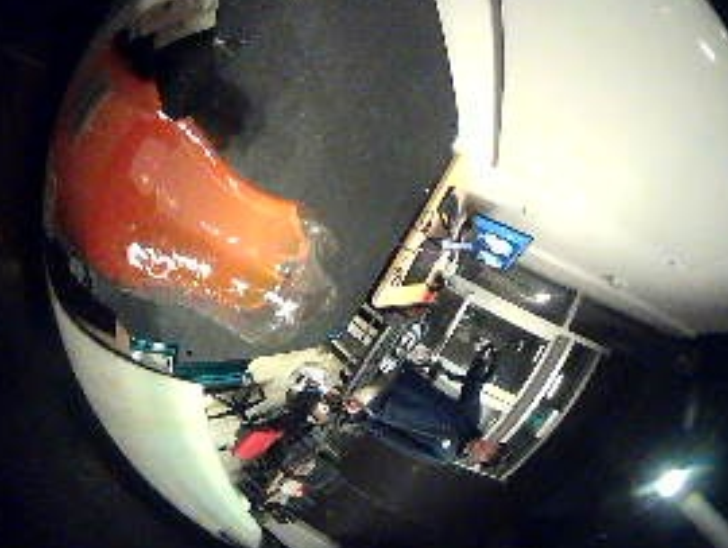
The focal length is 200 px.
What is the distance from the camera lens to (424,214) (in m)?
0.781

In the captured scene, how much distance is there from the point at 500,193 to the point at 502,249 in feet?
1.687

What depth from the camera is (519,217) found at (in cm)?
103.3

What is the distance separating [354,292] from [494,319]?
8.529ft

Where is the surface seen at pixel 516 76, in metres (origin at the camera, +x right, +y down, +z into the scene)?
(0.439, -0.552, 0.282)

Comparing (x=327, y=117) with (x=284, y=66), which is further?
(x=327, y=117)

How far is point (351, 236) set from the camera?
0.475 m

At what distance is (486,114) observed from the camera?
0.500 metres

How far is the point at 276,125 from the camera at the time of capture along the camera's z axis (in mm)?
222

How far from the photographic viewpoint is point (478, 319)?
258.6 centimetres

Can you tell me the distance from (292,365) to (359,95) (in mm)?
2622

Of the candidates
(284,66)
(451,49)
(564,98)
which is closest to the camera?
(284,66)

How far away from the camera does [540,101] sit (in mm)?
302

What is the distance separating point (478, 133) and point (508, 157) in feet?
0.597

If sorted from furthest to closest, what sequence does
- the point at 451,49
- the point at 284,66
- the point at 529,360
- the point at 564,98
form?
the point at 529,360 → the point at 451,49 → the point at 564,98 → the point at 284,66

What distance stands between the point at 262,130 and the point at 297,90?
0.261 ft

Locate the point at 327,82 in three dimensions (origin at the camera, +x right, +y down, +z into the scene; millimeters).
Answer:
(-74, -288, 222)

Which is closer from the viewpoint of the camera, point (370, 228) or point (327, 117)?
point (327, 117)

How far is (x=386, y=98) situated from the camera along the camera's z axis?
315mm

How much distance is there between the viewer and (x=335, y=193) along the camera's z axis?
372mm

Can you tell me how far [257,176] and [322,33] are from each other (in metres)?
0.241

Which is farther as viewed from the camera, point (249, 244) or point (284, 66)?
point (284, 66)

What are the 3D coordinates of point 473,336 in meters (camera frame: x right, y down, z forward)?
(1.562, 1.016, 2.790)
